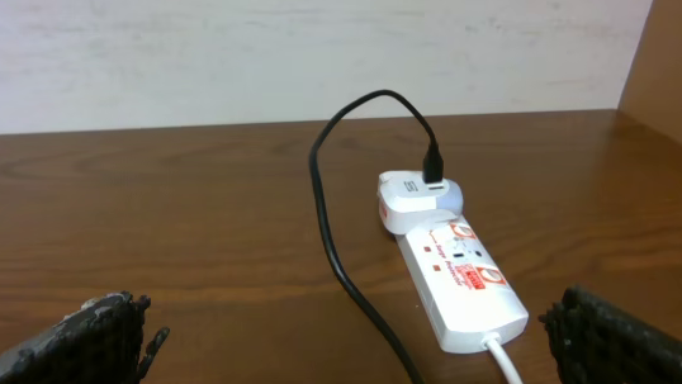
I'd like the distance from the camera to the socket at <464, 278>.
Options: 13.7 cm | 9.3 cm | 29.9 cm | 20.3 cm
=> 29.9 cm
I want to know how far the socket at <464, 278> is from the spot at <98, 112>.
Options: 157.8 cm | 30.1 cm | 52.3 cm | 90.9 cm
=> 52.3 cm
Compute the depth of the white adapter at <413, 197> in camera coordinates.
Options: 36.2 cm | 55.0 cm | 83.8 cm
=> 36.2 cm
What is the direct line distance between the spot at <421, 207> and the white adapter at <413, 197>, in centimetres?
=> 1.2 cm.
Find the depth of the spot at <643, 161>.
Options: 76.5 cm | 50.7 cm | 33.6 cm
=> 50.7 cm
